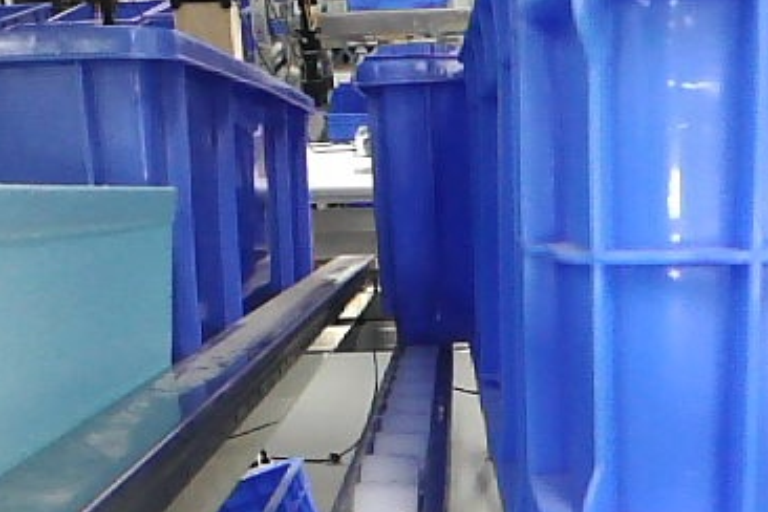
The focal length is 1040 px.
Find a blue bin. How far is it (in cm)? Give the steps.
Location: (410, 82)
Edge pixels: (406, 44), (440, 342)
Size in the image = √((440 - 406)² + (342 - 44)²) = 300 px
Actual size ≈ 17.7 cm
Distance from the camera = focal length × actual size / size in the image = 1040 × 17.7 / 300 = 61.4 cm
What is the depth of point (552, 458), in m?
0.23
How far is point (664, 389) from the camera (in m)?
0.21
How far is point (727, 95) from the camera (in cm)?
19.5
